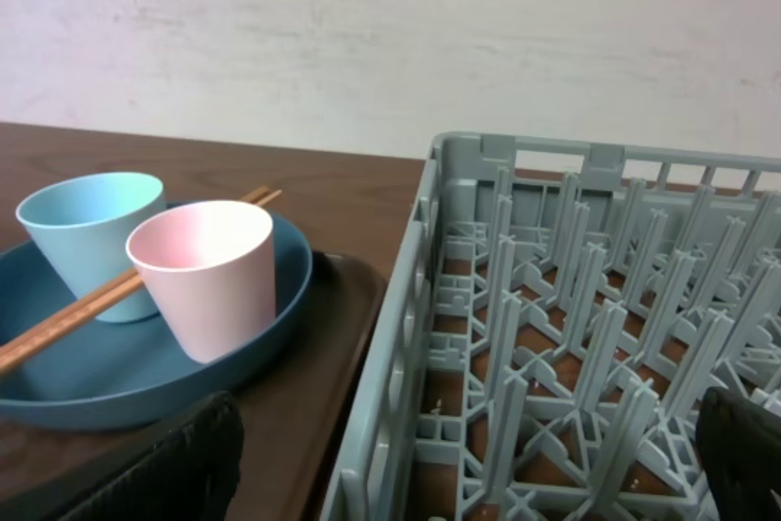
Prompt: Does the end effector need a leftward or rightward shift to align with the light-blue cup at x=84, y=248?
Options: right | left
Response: left

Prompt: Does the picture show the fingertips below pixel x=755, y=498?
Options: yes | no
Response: no

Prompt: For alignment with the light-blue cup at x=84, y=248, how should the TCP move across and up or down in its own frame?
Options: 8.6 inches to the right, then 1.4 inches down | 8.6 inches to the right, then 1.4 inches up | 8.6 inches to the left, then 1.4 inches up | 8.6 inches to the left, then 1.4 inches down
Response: 8.6 inches to the left, then 1.4 inches down

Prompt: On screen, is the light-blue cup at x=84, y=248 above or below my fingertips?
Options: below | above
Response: above

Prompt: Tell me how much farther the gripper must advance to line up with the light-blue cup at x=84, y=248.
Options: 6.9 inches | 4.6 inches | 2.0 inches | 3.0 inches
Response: 6.9 inches

